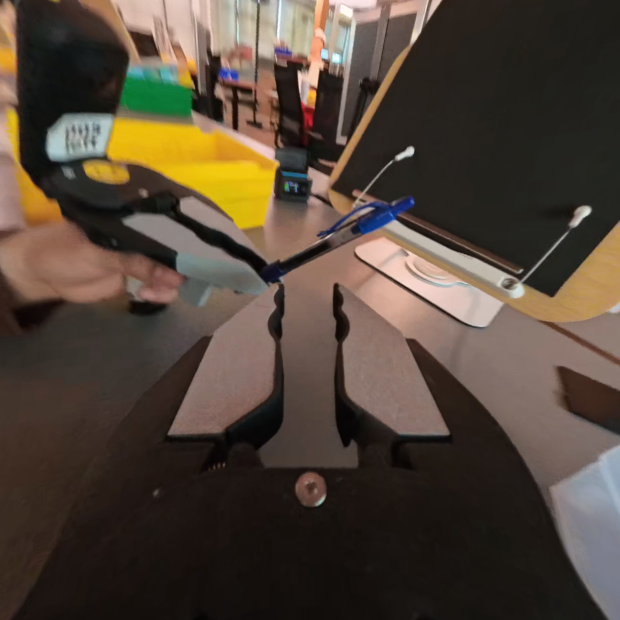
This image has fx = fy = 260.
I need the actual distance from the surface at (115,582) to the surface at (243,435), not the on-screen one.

31 millimetres

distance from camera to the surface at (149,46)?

3277 millimetres

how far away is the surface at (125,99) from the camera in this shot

934 millimetres

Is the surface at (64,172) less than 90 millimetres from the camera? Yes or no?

no

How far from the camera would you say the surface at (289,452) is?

189 millimetres

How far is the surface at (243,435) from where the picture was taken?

65 millimetres

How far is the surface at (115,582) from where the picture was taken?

39 millimetres

